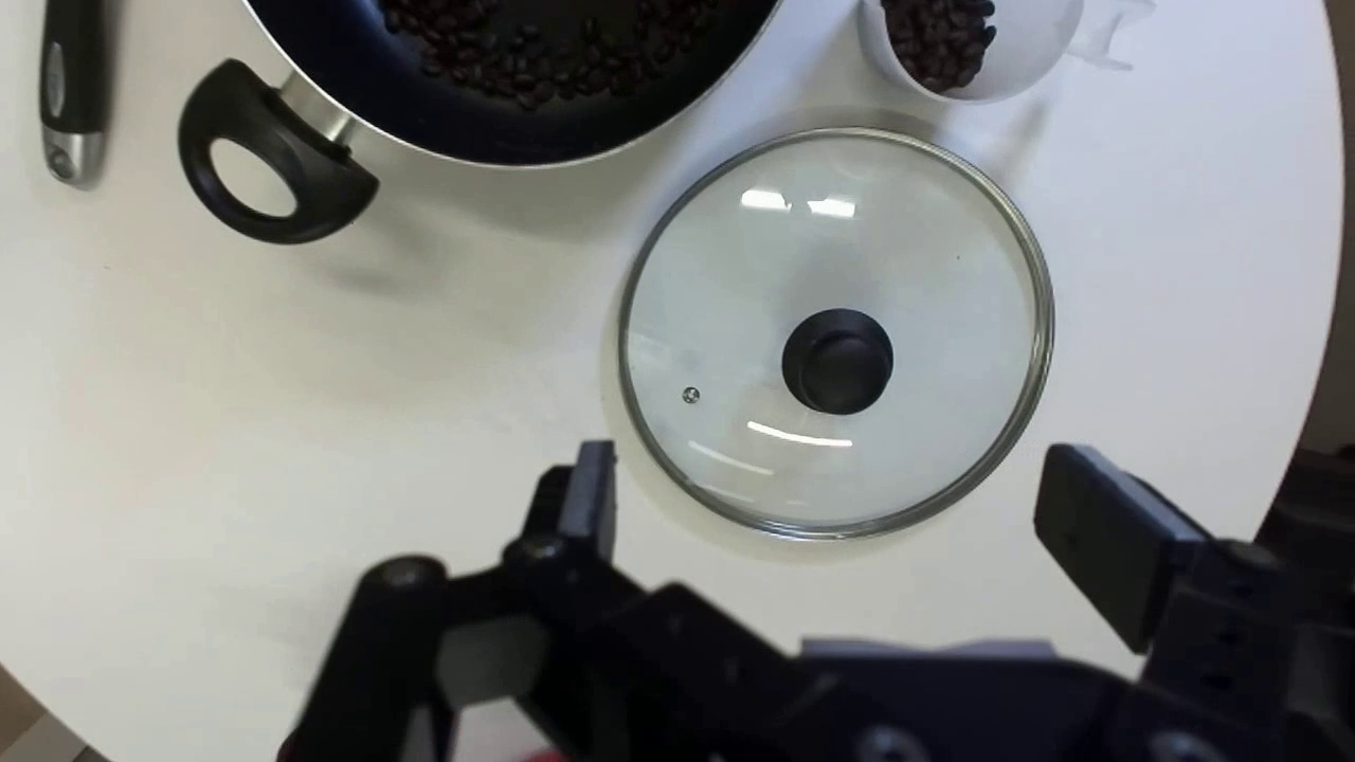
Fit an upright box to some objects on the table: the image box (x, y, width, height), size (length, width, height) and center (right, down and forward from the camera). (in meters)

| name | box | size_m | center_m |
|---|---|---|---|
| glass pot lid | [619, 128, 434, 411] | [0.247, 0.245, 0.049] | [0.092, -0.011, 0.440] |

